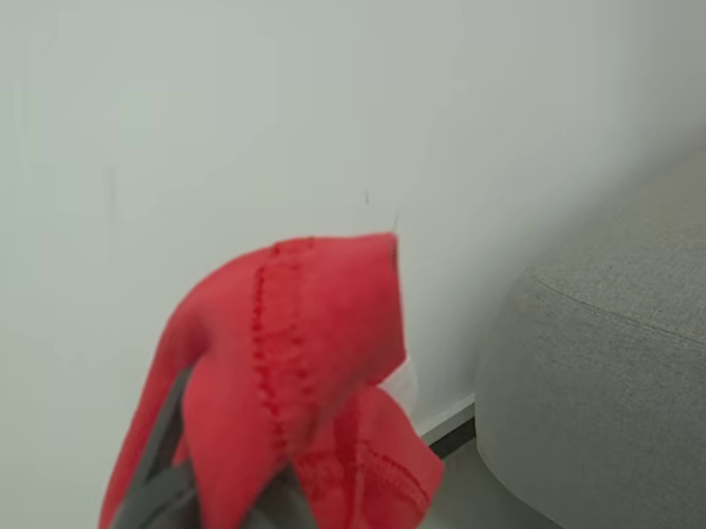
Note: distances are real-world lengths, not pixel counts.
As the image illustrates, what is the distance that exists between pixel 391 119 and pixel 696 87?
0.517 metres

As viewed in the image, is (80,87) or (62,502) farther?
(62,502)

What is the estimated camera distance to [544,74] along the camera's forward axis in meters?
0.753

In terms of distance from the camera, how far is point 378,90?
613 mm

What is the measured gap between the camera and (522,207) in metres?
0.799

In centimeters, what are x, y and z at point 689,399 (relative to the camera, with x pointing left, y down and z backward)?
(-23.7, 9.8, -49.4)

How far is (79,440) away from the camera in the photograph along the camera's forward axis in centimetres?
49.3

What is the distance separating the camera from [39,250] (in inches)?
17.19

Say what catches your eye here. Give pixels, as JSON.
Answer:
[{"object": "clothing", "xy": [312, 332]}]

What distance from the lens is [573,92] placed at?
0.794 m

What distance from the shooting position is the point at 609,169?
888 mm

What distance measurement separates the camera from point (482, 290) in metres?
0.793

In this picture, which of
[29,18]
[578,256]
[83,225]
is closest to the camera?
[29,18]

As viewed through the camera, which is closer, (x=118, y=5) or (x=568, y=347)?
(x=118, y=5)

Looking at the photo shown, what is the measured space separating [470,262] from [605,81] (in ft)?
0.852

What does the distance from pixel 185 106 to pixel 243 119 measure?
54 mm

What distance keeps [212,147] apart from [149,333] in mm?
161

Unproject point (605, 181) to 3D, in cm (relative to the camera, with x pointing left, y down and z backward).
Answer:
(-30.8, -9.8, -88.8)
